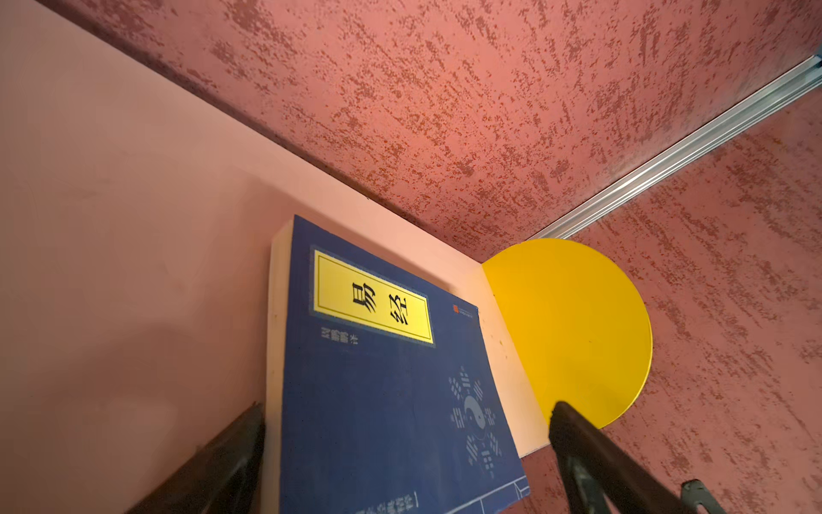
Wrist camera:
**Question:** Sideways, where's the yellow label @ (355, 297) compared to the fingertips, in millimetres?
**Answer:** 27 mm to the left

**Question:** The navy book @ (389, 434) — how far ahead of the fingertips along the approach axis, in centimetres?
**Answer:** 1.7 cm

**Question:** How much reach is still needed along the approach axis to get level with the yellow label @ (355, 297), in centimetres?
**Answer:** 6.0 cm

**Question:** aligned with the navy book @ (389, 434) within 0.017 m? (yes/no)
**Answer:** No

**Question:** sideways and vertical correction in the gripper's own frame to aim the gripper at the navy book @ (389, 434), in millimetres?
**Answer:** 8 mm to the left, 34 mm down

